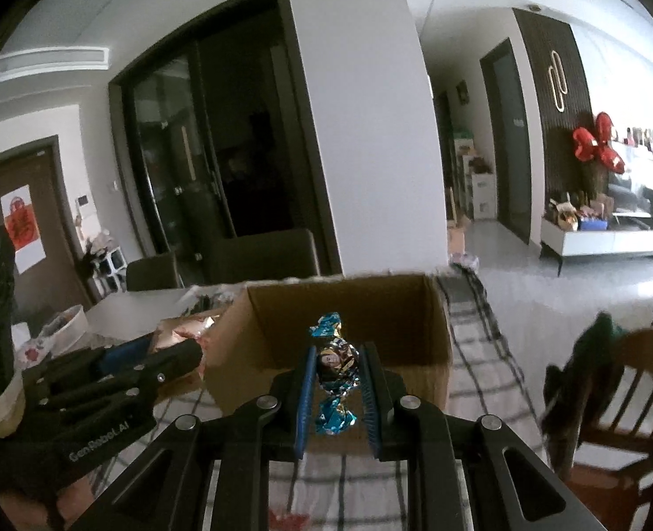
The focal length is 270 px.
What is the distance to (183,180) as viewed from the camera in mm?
1626

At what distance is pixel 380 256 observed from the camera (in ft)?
4.77

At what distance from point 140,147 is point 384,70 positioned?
68.37 inches

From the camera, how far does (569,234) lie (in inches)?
54.87

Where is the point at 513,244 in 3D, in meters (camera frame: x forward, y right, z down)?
(2.240, 1.861, -0.234)

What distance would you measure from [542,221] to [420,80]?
1616mm

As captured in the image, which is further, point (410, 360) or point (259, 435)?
point (410, 360)

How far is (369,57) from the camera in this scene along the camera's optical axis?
1.03 m

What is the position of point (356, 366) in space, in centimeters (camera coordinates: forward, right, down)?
(11.4, 1.3, 4.5)

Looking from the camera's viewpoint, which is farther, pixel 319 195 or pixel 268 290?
pixel 319 195

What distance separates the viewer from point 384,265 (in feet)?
4.83

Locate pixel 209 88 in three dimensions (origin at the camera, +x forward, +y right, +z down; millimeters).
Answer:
(1342, -754, -1128)

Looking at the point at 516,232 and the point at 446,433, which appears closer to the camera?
the point at 446,433

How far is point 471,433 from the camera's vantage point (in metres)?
0.06

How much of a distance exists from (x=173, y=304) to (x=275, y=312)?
55.0 cm

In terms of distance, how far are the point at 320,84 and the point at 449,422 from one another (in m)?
1.43

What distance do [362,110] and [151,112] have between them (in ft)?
4.94

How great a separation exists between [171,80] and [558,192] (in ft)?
10.23

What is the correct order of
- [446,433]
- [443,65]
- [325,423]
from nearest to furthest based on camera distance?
[446,433], [325,423], [443,65]

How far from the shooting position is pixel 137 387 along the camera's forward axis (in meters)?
0.09

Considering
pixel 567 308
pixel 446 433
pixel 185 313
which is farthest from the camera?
pixel 567 308

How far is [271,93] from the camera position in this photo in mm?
1375

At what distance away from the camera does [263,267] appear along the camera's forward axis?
2.572ft
